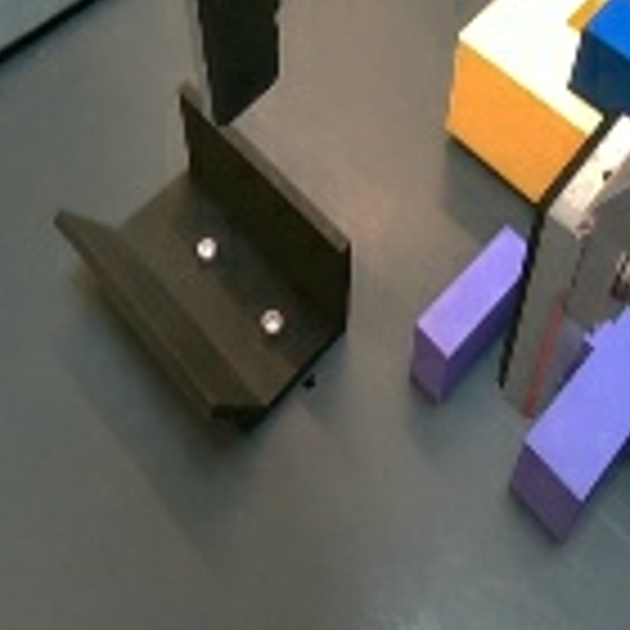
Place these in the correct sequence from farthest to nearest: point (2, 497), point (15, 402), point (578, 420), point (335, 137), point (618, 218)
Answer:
point (335, 137) > point (15, 402) > point (2, 497) > point (578, 420) > point (618, 218)

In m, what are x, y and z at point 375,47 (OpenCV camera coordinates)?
(0.040, -0.130, 0.460)

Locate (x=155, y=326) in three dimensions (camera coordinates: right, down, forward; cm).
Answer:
(-7.1, 0.4, 31.6)

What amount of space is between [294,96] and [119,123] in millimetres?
107

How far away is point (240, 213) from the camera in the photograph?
0.377m

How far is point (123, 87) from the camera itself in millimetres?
446

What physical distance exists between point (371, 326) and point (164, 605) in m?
0.143

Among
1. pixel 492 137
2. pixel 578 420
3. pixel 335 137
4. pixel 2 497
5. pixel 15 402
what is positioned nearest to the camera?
pixel 578 420

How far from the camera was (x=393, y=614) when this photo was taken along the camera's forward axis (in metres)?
0.291

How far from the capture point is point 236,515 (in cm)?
31.3

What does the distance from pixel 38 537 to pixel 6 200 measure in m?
0.163

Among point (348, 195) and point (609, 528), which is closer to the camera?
point (609, 528)

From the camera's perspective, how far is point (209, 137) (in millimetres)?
367

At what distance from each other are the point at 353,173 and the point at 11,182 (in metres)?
0.197

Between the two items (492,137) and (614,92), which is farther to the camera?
(492,137)

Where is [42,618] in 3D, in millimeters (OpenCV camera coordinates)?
(-115, 96, 293)

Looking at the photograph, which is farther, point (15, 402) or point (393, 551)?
point (15, 402)

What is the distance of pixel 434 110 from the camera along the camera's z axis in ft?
1.419

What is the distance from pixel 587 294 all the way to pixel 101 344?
28.5 centimetres

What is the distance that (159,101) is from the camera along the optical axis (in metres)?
0.440

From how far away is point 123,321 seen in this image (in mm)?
363

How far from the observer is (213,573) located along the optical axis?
0.301 metres
